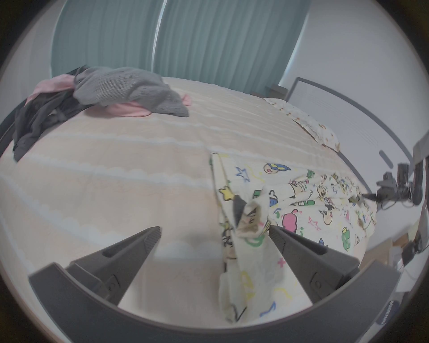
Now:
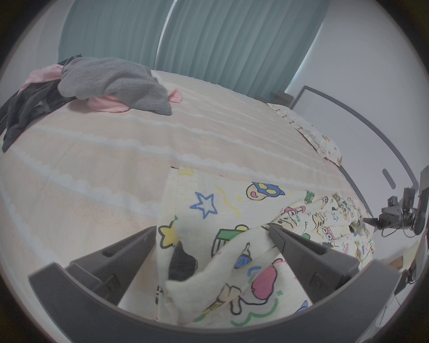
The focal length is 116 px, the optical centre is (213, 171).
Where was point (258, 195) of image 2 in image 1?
[272, 171]
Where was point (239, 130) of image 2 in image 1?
[246, 125]
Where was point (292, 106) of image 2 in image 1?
[288, 98]
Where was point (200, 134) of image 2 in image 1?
[218, 130]
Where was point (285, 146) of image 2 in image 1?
[285, 136]
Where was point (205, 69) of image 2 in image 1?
[200, 71]
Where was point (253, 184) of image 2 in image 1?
[267, 164]
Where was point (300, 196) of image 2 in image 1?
[303, 173]
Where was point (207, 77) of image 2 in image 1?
[203, 78]
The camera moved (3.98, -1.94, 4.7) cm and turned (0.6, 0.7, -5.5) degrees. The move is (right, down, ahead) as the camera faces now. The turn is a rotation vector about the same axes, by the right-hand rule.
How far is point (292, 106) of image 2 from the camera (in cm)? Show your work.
Match in image 1: (288, 98)
Lens distortion: too large to triangulate
Depth ≈ 110.2 cm
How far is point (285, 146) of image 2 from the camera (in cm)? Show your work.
Match in image 1: (285, 136)
Lens distortion: too large to triangulate
Depth ≈ 33.5 cm
